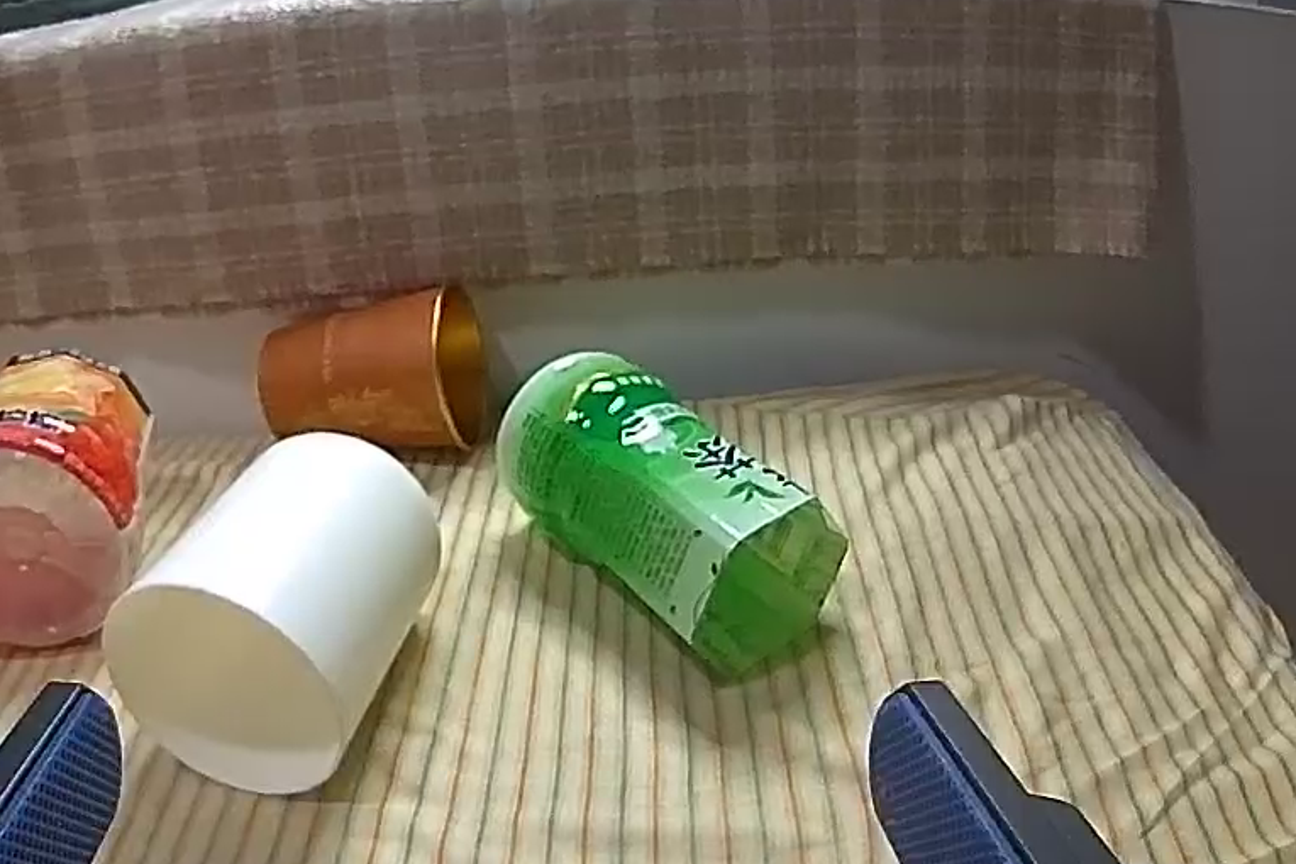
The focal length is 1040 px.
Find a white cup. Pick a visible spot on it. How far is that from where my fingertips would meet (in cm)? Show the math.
Where the fingertips would meet: at (503, 694), depth ~ 12.9 cm
White cup: at (246, 653), depth ~ 25.2 cm
Forward = object depth - fingertip depth = 25.2 - 12.9 = 12.3 cm
Right of the fingertips ~ -6.4 cm
Down from the fingertips ~ 2.5 cm
Distance = sqrt(forward**2 + right**2 + down**2) = sqrt(12.3**2 + (-6.4)**2 + 2.5**2) = 14.1 cm
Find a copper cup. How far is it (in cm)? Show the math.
Location: (397, 370)
Edge pixels: (258, 368), (485, 368)
Apparent span = 485 - 258 = 227 px
True span ~ 9.5 cm
Depth = focal length * true span / apparent span = 1040 * 9.5 / 227 = 43.5 cm
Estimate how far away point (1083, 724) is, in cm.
25.8
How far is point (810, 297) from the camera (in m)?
0.445
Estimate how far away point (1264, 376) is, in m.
0.462
